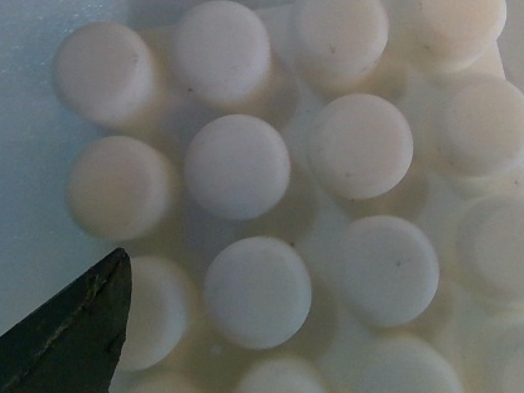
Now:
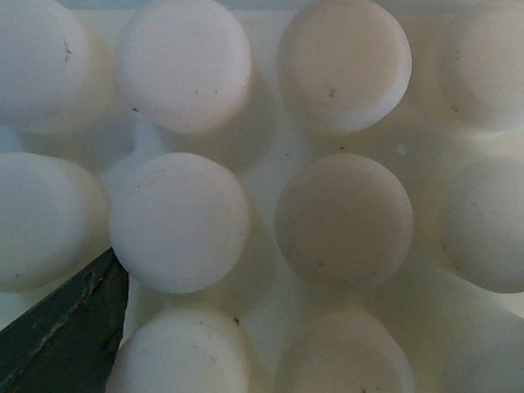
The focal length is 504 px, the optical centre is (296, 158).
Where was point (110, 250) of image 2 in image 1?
on the gripper
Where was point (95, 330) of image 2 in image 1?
on the gripper
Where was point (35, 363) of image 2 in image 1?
on the gripper
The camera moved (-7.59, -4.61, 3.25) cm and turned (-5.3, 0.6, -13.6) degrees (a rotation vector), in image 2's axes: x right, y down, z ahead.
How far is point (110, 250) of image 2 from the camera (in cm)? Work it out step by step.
Match in image 1: it moves with the camera, so can't triangulate
Depth ~ 9.6 cm
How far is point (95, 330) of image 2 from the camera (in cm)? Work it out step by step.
Match in image 1: it moves with the camera, so can't triangulate
Depth ~ 8.5 cm
